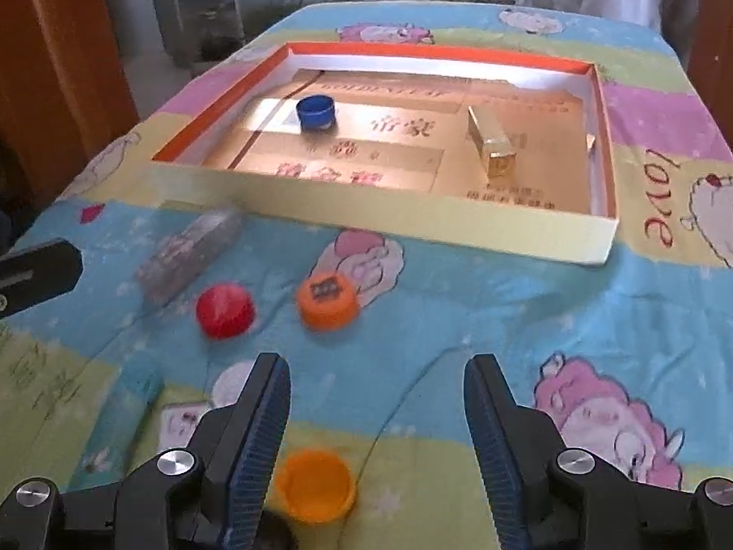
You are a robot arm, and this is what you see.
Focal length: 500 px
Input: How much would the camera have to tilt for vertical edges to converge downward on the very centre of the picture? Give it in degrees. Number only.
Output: 45
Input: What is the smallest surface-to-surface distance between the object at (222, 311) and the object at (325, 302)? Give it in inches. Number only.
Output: 1.0
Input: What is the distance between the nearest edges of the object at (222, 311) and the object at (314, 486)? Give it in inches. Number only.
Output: 3.1
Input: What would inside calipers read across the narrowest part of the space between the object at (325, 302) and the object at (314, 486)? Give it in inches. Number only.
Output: 2.7
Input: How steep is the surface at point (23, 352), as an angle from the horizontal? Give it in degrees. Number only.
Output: 0
